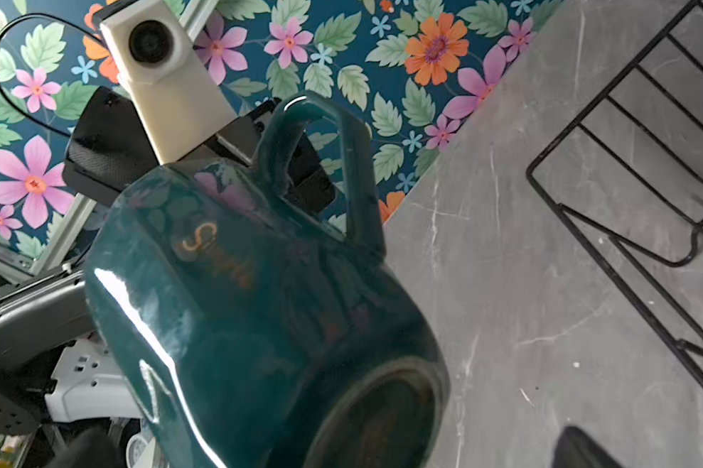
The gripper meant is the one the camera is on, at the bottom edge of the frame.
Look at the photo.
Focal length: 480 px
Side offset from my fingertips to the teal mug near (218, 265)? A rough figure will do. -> Left: 3cm.
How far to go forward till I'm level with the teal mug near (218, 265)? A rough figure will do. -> Roughly 4cm.
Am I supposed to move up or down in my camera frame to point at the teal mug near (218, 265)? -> Up.
